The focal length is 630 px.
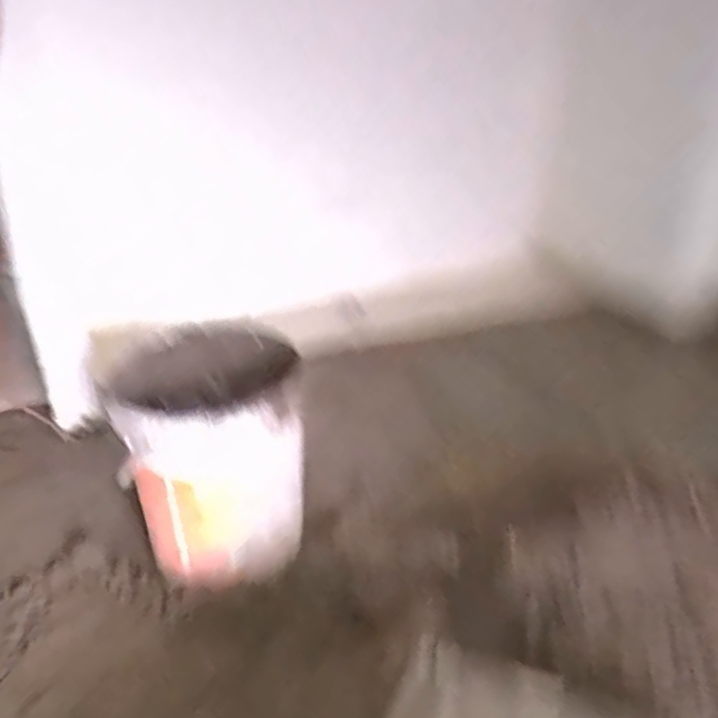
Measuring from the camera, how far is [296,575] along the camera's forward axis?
3.395ft

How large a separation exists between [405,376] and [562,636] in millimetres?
846

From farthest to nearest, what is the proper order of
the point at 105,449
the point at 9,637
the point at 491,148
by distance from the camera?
the point at 105,449 > the point at 491,148 > the point at 9,637

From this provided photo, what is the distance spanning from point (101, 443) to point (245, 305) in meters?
0.59

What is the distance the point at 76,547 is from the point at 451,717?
2.534 feet

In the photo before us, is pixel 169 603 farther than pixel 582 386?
No

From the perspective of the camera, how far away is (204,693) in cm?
92.6

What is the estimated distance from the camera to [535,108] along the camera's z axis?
1.01 meters

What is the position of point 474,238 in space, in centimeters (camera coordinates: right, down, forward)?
(29.0, -30.2, 157.5)

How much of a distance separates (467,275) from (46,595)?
1184 mm

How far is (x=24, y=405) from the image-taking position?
51.43 inches

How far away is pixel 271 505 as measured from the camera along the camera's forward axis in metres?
1.01

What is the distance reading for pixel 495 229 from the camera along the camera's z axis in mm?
1525

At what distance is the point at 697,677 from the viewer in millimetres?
773

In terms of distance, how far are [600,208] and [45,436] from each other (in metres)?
1.19

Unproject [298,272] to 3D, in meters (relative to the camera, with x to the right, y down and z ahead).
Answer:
(-0.172, -0.245, 1.769)

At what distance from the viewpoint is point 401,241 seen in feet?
5.43

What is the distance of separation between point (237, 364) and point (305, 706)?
54.0 cm

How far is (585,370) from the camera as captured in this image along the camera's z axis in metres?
1.39

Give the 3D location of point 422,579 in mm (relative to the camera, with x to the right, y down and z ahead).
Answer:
(102, 355, 1010)

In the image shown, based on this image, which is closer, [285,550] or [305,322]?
[285,550]

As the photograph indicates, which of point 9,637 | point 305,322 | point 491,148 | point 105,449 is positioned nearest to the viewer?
point 9,637

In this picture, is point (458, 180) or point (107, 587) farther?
point (458, 180)
